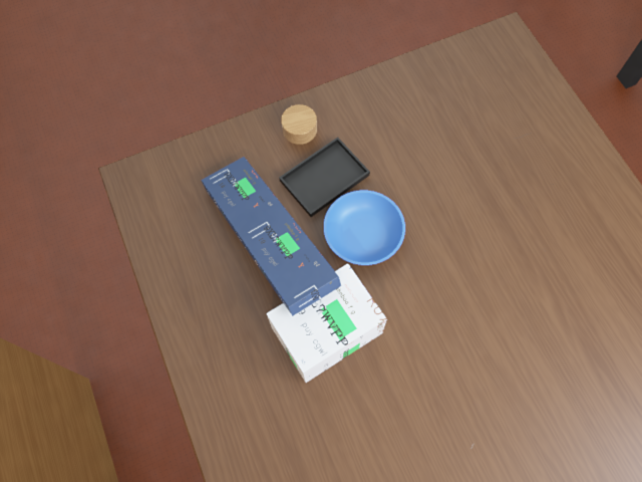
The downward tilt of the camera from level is 68 degrees.
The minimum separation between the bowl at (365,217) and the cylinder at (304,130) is 10 centimetres.
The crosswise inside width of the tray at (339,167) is 6 centimetres.
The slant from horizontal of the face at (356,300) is 0 degrees.
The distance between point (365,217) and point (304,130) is 14 centimetres.
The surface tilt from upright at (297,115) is 90 degrees.
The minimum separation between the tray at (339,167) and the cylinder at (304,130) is 2 centimetres.
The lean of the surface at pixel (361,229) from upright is 90 degrees.
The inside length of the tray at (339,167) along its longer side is 9 centimetres.
